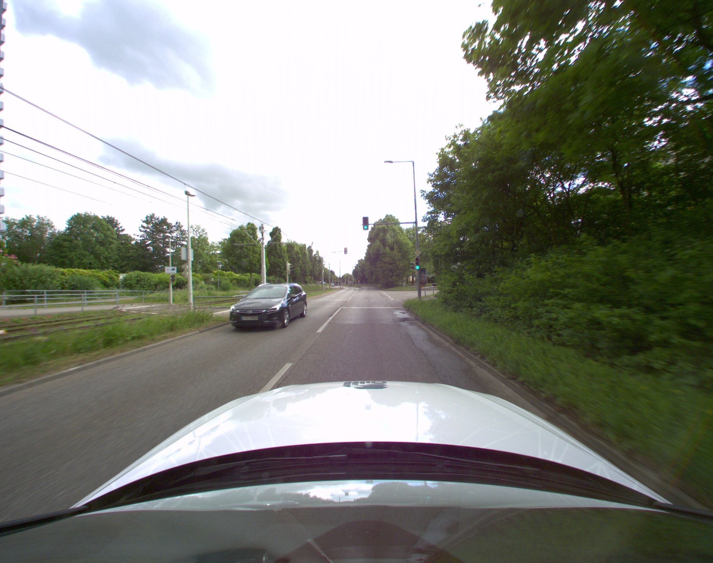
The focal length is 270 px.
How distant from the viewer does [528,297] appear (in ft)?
20.2

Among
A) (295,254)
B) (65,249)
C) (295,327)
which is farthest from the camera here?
(65,249)

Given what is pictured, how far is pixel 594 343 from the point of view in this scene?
3.99 m

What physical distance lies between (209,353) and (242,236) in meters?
33.0

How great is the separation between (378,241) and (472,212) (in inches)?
1839

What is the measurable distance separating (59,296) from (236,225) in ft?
61.0

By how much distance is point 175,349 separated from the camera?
6.24 m

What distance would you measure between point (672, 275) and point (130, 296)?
106 feet

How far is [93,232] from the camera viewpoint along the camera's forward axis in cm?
6567

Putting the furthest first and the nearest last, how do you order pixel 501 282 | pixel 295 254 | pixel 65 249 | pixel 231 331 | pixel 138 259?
pixel 138 259 > pixel 65 249 > pixel 295 254 > pixel 231 331 > pixel 501 282

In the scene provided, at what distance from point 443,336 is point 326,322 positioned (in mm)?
4614

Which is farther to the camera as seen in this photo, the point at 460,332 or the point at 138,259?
the point at 138,259

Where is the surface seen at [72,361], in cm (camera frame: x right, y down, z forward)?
(-527, 146, 486)

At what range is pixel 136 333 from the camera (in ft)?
21.4

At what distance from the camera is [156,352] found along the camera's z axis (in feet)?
19.6

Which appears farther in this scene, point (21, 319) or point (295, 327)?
point (21, 319)

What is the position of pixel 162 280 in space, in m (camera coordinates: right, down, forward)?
(-20.41, 0.06, 27.39)

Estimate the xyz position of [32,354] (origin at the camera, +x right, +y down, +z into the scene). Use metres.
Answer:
(-5.62, 1.25, 4.55)

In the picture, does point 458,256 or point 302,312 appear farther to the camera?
point 458,256

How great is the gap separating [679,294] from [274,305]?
29.0 feet

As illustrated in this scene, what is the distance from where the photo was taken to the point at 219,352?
5.82 m

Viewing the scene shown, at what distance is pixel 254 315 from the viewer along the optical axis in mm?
8479

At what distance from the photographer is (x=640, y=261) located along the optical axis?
15.4 feet
